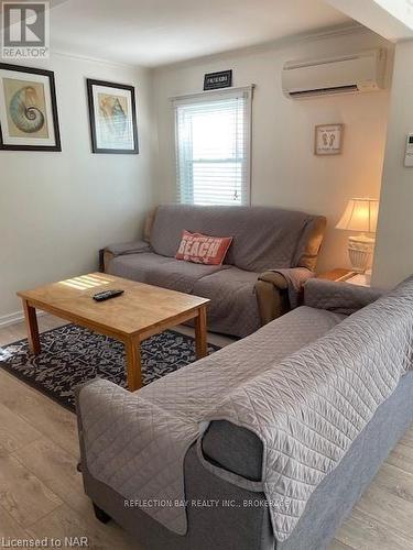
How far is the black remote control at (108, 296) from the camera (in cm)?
268.8
